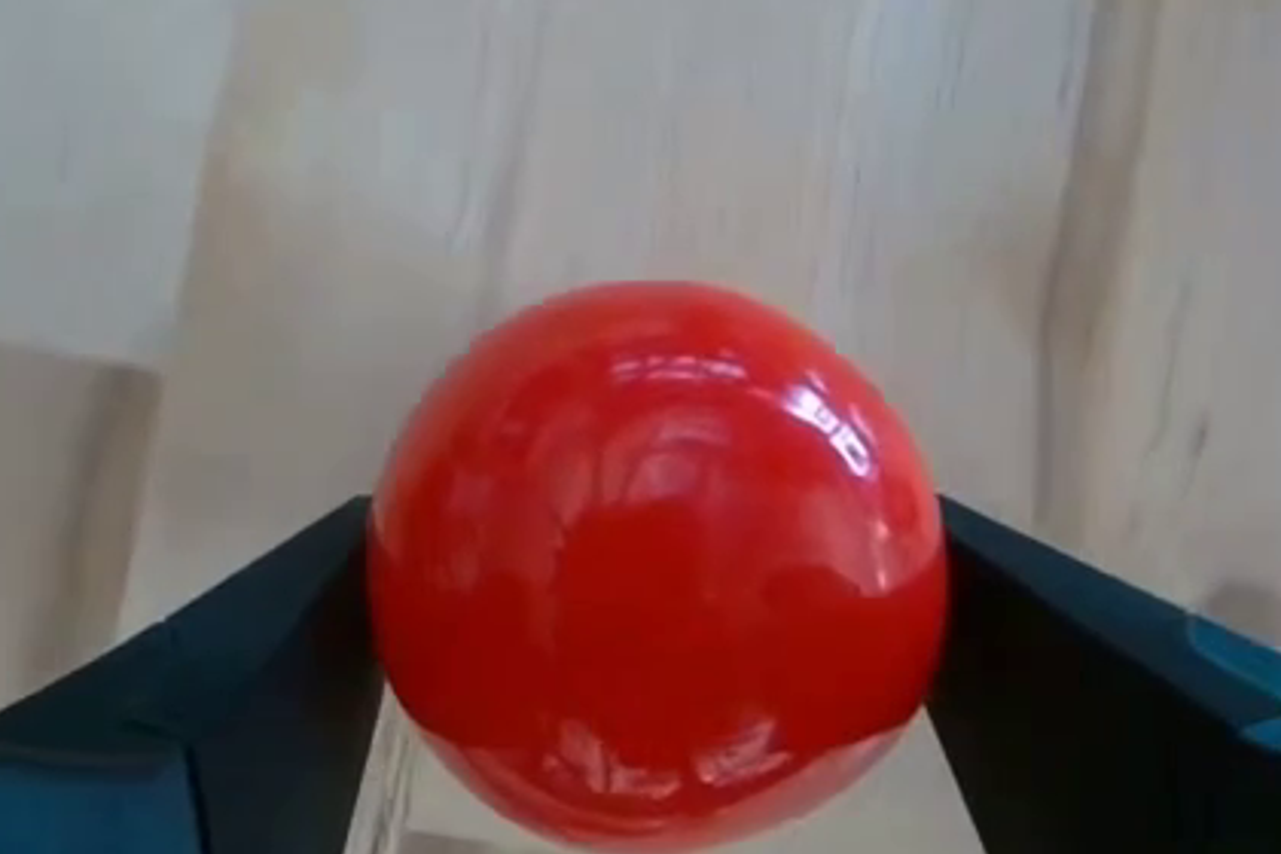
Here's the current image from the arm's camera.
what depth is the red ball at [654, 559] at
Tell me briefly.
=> I'd say 3.0 inches.
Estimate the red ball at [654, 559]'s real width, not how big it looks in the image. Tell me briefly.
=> I'd say 1.9 inches.
